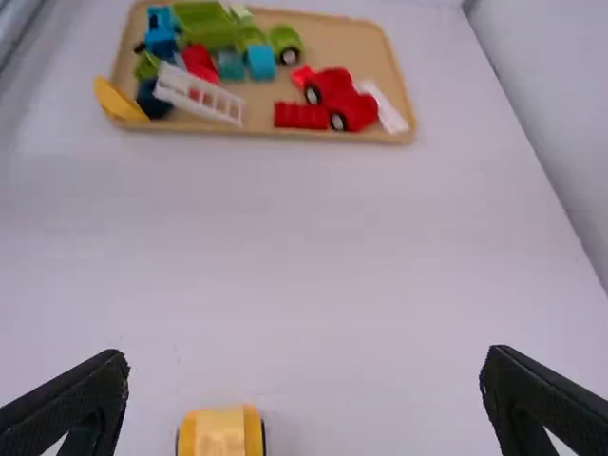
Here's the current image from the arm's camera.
How far across, left or right, is the white ladder at (203, 99) from the jaws? Use a full sentence. The side-to-side move that centers the gripper on the white ladder at (203, 99) is 4.7 inches to the left.
Is the white ladder at (203, 99) still farther away than 20 inches along the line the tool tip is pointing? no
Up-down offset from the TCP line to the white ladder at (203, 99), per the wrist camera? Use a full sentence. In the end effector frame, the vertical misalignment between the approach axis and the white ladder at (203, 99) is 1.0 inches up.
